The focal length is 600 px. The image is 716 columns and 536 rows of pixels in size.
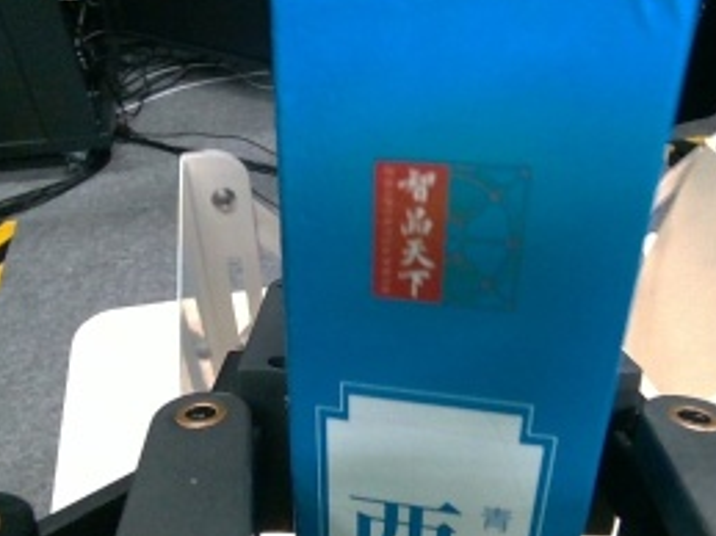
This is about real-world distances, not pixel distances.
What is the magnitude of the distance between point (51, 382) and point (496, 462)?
120.4 centimetres

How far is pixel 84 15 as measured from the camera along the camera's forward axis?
1.78 metres

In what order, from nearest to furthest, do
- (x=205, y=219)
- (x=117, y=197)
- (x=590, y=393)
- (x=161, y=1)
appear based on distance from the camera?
1. (x=590, y=393)
2. (x=205, y=219)
3. (x=117, y=197)
4. (x=161, y=1)

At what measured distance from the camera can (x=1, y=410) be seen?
1057 millimetres

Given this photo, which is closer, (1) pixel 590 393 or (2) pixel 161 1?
(1) pixel 590 393

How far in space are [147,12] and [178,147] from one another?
505 mm

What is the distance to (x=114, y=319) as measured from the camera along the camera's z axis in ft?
1.29

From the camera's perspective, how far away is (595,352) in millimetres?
61

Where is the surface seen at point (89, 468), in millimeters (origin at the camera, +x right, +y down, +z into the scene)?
(-144, 108, 317)

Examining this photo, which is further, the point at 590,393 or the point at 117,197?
the point at 117,197

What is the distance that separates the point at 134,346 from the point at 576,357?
1.174ft

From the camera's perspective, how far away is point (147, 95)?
1.86 m

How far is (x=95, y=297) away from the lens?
49.59 inches

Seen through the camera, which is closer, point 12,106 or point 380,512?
point 380,512

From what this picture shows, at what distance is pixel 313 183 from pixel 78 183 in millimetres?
1653

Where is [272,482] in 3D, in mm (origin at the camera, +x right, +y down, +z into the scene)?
(-12, 30, 82)

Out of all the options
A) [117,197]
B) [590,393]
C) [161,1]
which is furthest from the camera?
[161,1]

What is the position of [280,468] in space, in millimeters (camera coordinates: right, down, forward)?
(-11, 28, 82)

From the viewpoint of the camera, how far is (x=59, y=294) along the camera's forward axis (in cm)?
126.5

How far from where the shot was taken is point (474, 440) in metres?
0.07

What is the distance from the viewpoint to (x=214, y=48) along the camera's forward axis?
73.88 inches

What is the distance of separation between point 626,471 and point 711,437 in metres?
0.01
